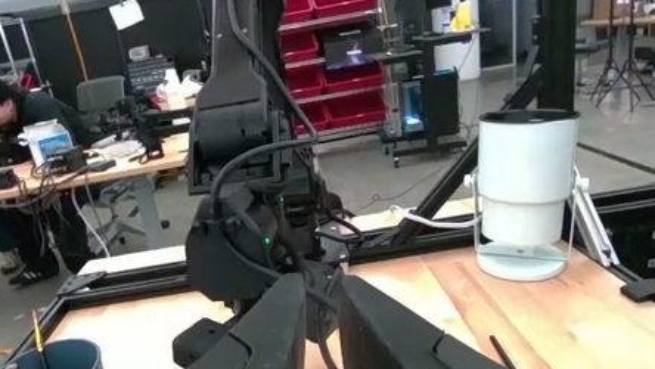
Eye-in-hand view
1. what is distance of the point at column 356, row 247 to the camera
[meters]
approx. 0.707 m
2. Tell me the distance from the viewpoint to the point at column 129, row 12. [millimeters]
approx. 3615 mm
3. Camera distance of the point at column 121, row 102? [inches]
approx. 79.8 in
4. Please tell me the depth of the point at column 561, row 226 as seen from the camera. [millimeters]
approx. 605 mm
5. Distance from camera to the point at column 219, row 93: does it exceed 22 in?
no
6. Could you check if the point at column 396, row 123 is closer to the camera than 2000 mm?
no
